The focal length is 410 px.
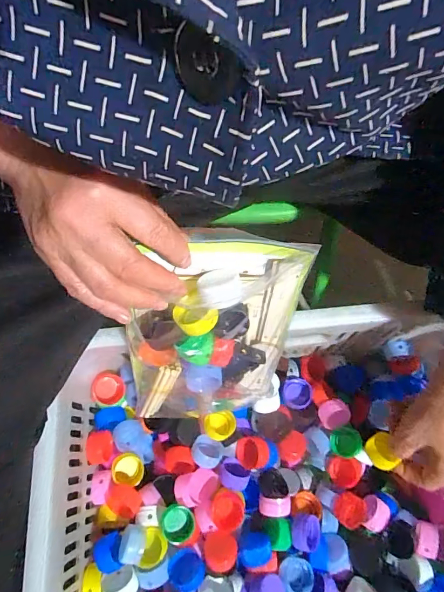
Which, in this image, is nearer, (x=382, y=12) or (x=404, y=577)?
(x=382, y=12)

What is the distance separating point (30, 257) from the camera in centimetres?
27.1

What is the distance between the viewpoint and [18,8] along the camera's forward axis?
14.0 centimetres

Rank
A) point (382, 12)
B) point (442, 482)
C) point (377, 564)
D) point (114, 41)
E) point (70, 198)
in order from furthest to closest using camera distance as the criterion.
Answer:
point (377, 564), point (442, 482), point (70, 198), point (114, 41), point (382, 12)

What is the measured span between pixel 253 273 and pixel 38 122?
0.623ft

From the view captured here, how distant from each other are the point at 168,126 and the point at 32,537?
321mm

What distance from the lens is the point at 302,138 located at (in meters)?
0.177

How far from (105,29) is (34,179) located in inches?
5.27

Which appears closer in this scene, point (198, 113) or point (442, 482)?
point (198, 113)

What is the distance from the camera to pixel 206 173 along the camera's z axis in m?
0.165

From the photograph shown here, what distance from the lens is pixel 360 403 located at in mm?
470

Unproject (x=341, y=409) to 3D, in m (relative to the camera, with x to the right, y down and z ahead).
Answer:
(0.131, 0.124, 0.441)

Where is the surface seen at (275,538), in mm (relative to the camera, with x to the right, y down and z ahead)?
(53, 240, 397)

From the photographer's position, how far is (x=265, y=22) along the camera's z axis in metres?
0.132

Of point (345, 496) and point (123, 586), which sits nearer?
point (123, 586)

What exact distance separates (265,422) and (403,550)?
182 mm

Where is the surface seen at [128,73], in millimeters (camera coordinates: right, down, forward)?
(-34, -80, 148)

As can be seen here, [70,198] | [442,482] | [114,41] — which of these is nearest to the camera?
[114,41]

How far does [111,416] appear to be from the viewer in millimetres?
434

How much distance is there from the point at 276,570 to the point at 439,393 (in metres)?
0.237

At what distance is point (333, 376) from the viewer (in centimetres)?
49.3

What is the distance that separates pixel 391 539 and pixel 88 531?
0.993ft

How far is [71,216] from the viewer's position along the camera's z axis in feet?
0.766
